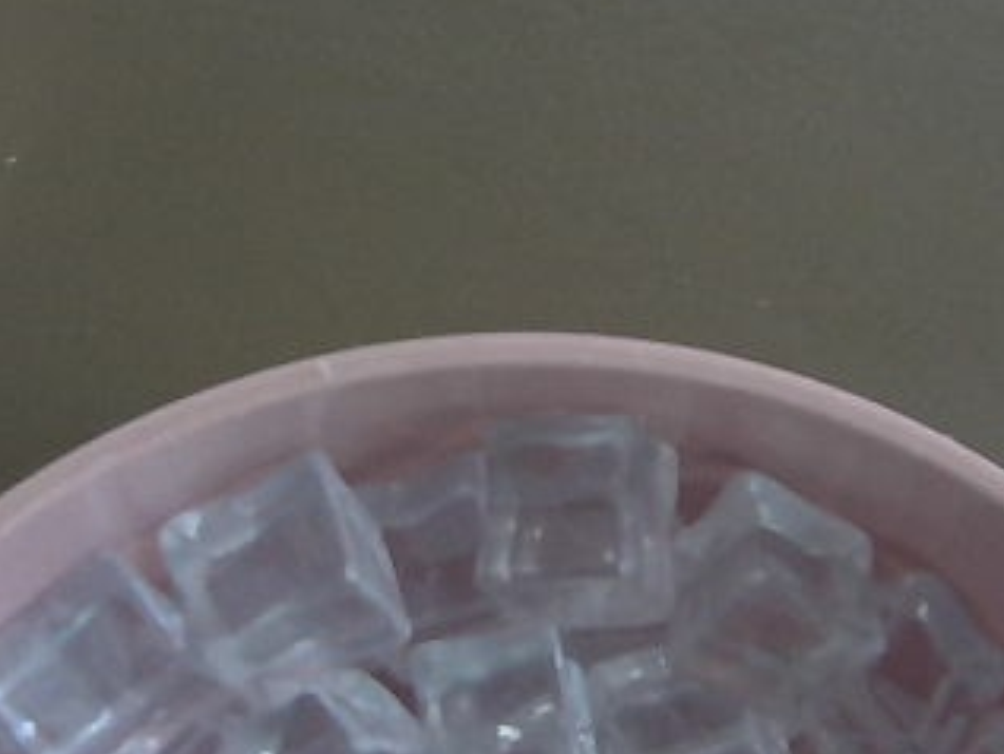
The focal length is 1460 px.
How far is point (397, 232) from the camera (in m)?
0.263
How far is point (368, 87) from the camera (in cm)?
26.5
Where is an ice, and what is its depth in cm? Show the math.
Pixel: (581, 489)
Opposite edges: (490, 518), (674, 524)
Size in pixels = √((674 − 490)² + (524 − 518)²) = 184 px
Physical size ≈ 2.4 cm
Depth = focal length × physical size / size in pixels = 1460 × 2.4 / 184 = 19.0 cm
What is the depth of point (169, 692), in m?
0.191
